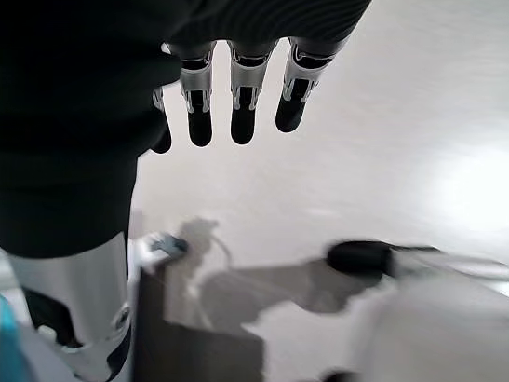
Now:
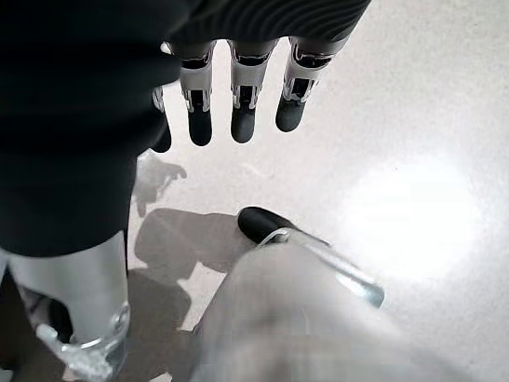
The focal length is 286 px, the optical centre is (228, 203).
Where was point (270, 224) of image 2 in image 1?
[359, 248]
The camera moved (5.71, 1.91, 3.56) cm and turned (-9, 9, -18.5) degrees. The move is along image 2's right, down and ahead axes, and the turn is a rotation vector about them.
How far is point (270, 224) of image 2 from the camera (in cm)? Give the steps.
Same point in image 1: (359, 248)
Lens distortion: small
Corrected for the turn = (359, 248) rotated by (9, -9, 18.5) degrees = (294, 232)
Parallax in x = 294 - 270 = 24 px
Pixels from centre = 294 - 228 = 66 px
Depth = (focal length * move right - pixels from centre * move ahead) / parallax = (286 * 5.71 - 66 * 3.56) / 24 = (1633.06 - 234.96) / 24 = 1398.1 / 24 = 58.3 cm
